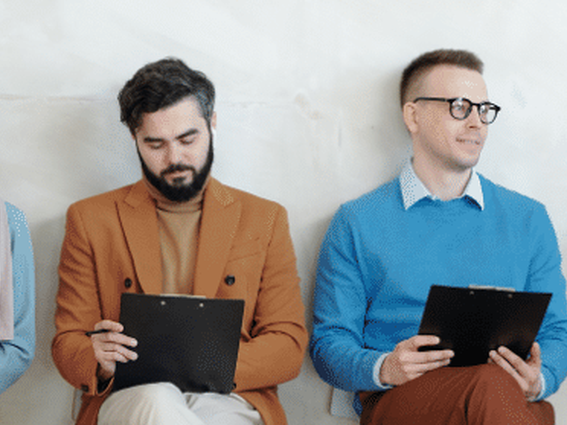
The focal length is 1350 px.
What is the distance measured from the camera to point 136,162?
10.2 feet

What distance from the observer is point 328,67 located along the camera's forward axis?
3.16 m

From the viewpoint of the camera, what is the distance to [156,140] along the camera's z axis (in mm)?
2844

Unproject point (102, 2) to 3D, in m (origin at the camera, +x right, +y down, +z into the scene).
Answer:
(-0.40, -0.47, 3.06)

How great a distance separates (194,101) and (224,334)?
56 cm

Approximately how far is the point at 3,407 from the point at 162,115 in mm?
783

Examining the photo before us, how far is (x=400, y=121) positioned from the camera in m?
3.19

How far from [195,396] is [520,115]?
1.08 meters

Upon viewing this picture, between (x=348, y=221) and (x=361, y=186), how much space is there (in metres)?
0.18

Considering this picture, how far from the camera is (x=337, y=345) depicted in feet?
9.59

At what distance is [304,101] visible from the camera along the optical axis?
3.15m

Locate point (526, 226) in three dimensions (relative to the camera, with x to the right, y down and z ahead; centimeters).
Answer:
(56, 3, 309)

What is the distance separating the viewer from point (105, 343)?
267 centimetres

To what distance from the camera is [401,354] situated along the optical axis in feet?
8.82

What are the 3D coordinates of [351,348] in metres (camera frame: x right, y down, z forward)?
(0.15, 0.29, 2.90)

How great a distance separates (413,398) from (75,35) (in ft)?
3.67

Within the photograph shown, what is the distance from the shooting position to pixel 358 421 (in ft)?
10.3

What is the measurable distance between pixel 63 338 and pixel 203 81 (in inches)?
24.5
